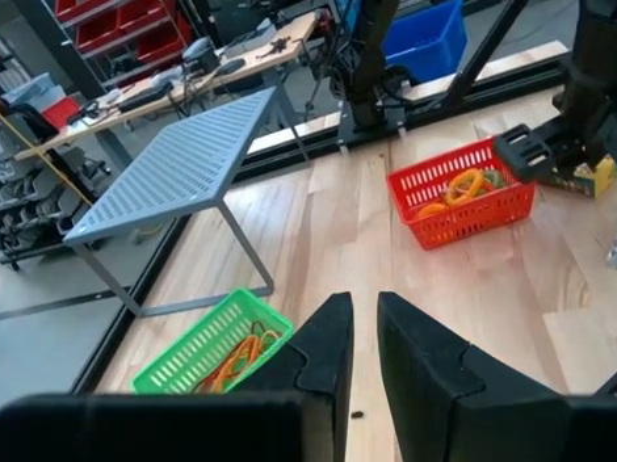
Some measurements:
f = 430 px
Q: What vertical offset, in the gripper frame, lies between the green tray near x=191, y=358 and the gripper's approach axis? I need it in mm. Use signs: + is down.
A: +225
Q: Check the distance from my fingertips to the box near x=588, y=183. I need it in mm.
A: 448
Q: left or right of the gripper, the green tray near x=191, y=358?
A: left
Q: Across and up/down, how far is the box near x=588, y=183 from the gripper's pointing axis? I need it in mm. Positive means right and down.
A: +271, +42
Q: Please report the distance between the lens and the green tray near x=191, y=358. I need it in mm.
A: 464
